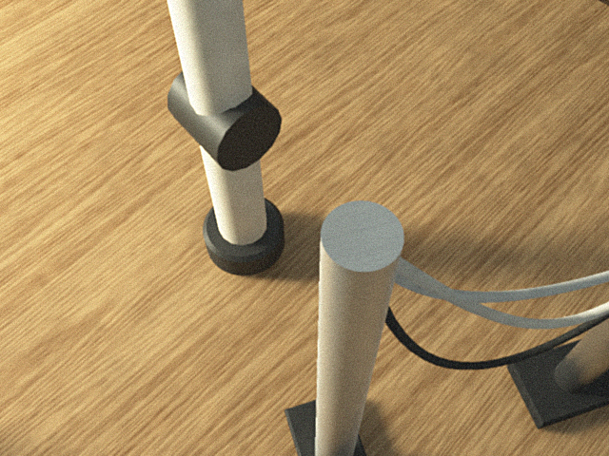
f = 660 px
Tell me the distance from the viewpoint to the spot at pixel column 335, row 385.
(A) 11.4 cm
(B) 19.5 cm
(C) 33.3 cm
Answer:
C
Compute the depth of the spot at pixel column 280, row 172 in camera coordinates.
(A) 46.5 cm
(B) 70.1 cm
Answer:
B
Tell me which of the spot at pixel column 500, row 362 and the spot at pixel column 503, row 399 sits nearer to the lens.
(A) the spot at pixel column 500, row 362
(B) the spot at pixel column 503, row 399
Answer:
A
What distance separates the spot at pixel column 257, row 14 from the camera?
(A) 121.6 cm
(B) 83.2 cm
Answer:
B
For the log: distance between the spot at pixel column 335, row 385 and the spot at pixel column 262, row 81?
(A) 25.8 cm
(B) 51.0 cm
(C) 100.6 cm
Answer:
B
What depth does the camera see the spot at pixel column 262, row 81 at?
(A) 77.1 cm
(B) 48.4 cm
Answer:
A
